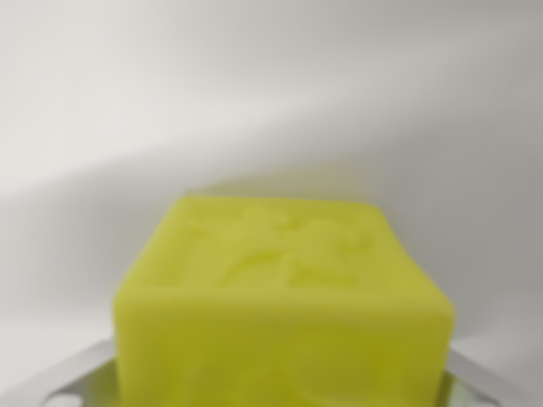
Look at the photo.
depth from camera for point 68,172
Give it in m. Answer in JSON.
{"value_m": 0.116}
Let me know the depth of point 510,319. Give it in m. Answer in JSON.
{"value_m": 0.128}
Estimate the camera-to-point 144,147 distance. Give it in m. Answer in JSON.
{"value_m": 0.114}
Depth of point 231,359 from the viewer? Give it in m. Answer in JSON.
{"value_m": 0.071}
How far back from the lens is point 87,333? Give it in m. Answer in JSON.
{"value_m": 0.130}
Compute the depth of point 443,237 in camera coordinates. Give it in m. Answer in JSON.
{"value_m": 0.121}
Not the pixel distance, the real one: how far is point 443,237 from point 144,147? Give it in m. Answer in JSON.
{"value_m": 0.085}
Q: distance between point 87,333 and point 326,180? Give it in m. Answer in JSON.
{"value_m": 0.085}
